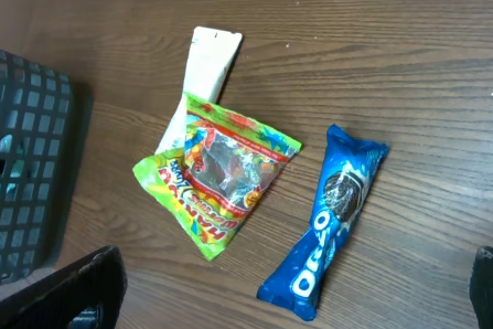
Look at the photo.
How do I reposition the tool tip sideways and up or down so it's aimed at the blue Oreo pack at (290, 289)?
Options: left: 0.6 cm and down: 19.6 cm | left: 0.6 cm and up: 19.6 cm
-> left: 0.6 cm and down: 19.6 cm
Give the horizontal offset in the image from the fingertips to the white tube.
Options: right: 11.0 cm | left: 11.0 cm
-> left: 11.0 cm
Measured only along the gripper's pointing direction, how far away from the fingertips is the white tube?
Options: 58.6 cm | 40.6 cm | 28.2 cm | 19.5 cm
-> 40.6 cm
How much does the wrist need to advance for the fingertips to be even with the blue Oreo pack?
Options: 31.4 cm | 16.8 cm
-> 16.8 cm
